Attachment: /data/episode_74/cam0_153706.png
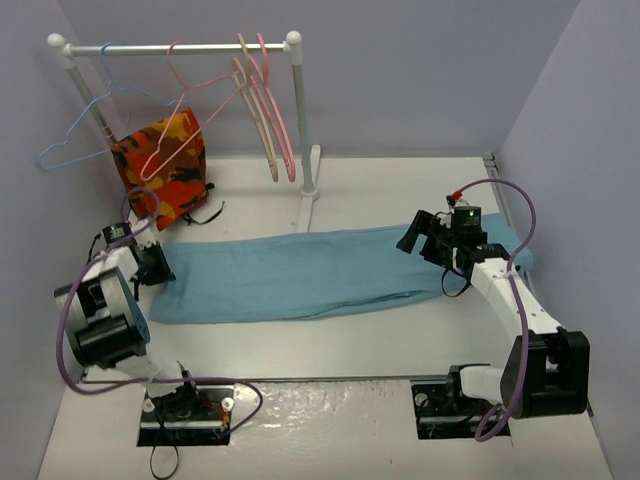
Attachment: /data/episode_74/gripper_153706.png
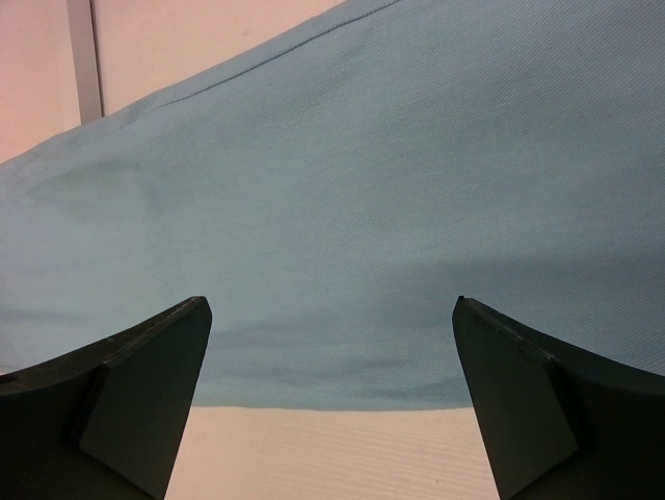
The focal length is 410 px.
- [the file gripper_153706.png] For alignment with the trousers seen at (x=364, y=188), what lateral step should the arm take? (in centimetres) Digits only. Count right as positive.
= +2.1
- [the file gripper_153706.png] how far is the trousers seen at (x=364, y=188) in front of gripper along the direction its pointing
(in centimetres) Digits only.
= 10.9
